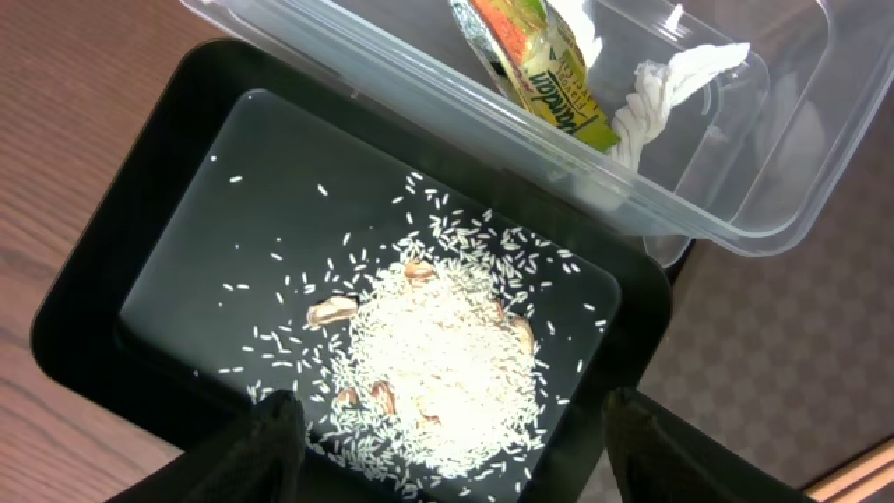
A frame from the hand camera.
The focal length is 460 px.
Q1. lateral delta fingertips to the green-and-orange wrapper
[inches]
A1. 1.8 to the right

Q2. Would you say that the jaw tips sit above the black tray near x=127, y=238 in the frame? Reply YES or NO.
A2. NO.

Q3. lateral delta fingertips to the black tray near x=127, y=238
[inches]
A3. 6.8 to the left

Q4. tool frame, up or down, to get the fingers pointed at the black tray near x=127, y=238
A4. down

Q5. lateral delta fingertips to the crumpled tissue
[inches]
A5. 4.5 to the right

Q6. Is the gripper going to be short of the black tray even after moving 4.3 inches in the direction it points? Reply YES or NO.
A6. YES.

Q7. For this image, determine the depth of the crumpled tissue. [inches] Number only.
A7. 9.4

